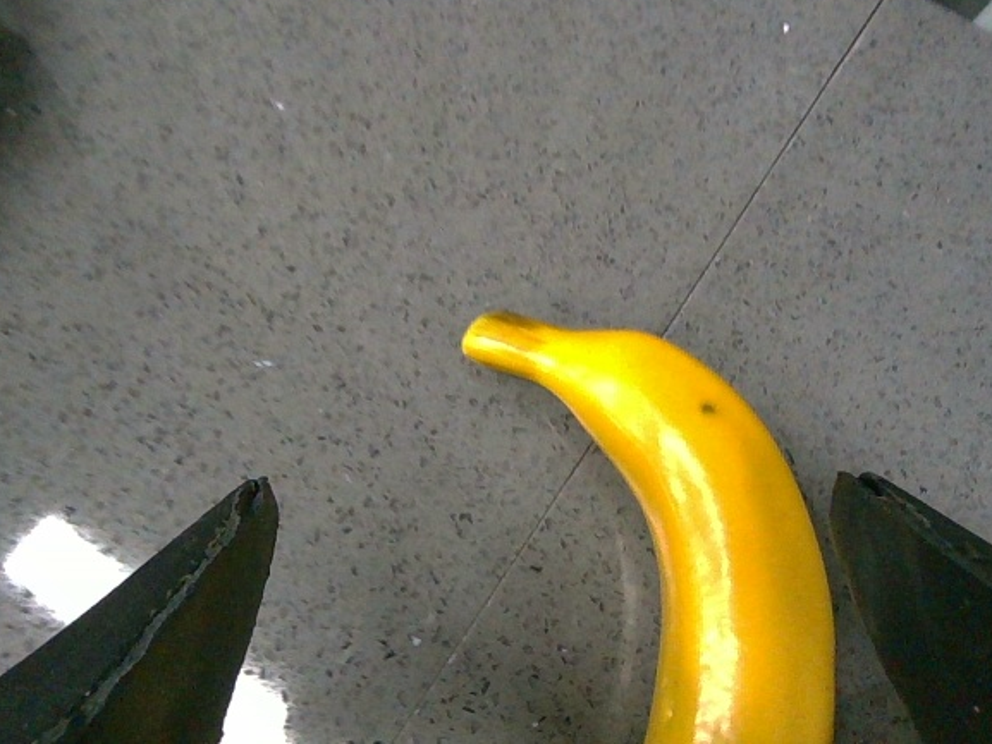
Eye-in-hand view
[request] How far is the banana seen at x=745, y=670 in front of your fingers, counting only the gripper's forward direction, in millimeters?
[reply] 16 millimeters.
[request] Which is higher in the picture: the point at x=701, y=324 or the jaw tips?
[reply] The point at x=701, y=324 is higher in the picture.
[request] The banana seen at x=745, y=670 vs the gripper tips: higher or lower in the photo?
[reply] The banana seen at x=745, y=670 is lower in the photo.
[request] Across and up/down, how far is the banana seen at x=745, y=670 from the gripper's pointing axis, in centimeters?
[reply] It's 5.0 centimeters to the right and 6.7 centimeters down in the gripper's frame.
